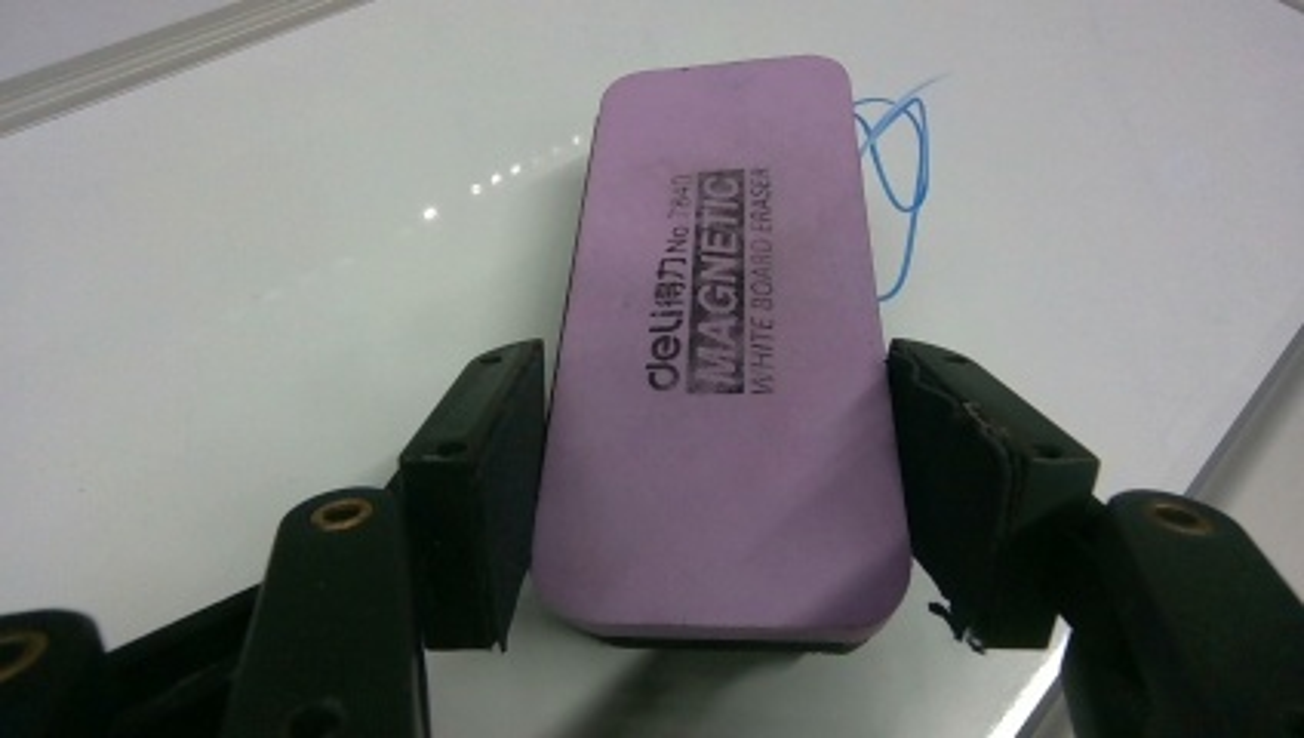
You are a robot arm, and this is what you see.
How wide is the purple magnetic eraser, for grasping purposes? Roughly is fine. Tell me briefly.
The physical width of the purple magnetic eraser comes out to 5 cm.
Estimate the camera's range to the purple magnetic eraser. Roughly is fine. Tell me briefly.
The purple magnetic eraser lies at roughly 9 cm from the camera.
